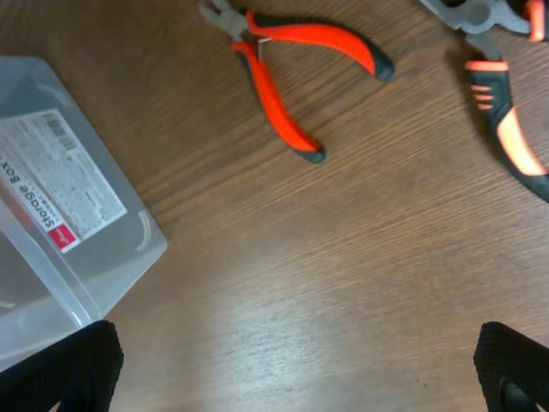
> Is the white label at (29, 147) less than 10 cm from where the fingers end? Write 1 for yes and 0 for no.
0
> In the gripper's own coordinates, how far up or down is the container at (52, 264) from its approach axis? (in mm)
The gripper should go 41 mm down.
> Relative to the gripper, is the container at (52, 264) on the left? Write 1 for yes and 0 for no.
1
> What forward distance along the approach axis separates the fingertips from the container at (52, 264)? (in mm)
Something like 95 mm.
